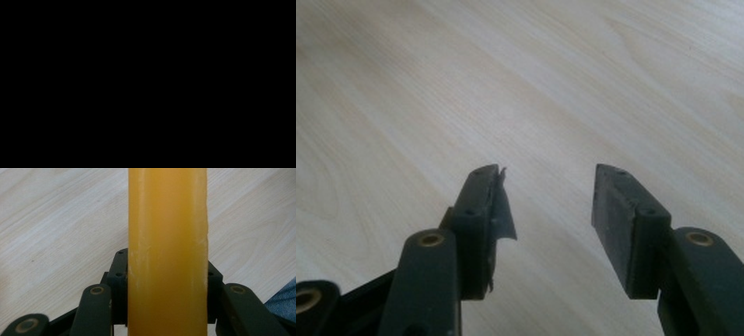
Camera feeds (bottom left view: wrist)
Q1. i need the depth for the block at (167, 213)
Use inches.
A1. about 2.5 in

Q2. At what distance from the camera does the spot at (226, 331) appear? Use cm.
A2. about 6.8 cm

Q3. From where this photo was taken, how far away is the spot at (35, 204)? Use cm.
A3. about 16.6 cm

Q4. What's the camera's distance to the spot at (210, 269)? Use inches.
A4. about 3.3 in

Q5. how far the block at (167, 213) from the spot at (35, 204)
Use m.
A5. about 0.159 m

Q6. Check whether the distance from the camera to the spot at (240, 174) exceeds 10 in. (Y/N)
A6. N

